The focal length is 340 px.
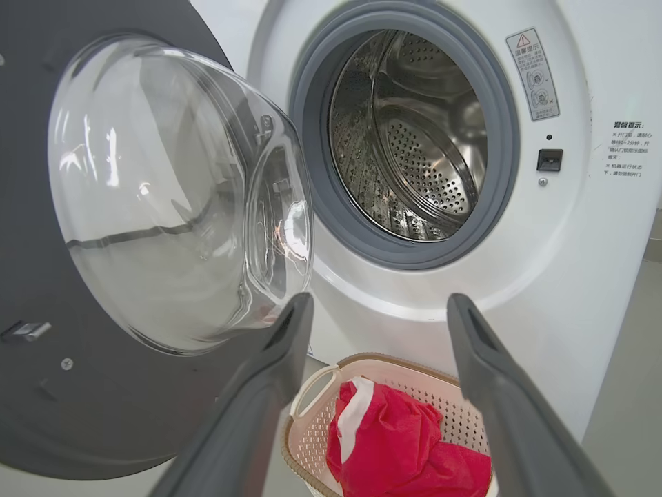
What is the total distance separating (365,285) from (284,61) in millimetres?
363

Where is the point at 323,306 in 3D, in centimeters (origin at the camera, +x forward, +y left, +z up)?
(67.0, 1.8, -11.5)

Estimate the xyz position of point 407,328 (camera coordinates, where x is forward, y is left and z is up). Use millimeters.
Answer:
(546, -124, -134)

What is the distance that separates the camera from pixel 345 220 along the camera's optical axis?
596 millimetres

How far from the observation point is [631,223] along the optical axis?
0.974 feet

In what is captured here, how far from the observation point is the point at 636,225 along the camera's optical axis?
0.295m

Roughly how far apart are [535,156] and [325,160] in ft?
1.151

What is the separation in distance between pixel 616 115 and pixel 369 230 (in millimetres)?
393

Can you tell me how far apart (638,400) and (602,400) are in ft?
0.221

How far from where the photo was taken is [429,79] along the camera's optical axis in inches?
29.12

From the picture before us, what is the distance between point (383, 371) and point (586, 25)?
0.532 m

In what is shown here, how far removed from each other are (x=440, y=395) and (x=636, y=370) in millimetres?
460

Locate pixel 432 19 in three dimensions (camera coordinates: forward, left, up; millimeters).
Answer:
(363, -106, 240)

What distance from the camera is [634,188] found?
0.941ft

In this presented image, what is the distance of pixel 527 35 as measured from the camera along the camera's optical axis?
1.030 ft

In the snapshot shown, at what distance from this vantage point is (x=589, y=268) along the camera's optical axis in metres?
0.336

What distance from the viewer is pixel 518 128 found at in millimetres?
351

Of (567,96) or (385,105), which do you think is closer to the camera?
(567,96)

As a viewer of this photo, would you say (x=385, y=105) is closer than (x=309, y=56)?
No

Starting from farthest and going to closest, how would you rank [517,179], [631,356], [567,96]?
[631,356] > [517,179] > [567,96]

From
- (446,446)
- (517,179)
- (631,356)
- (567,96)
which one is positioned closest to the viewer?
(567,96)

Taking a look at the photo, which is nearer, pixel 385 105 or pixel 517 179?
pixel 517 179

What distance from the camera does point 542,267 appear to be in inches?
14.61
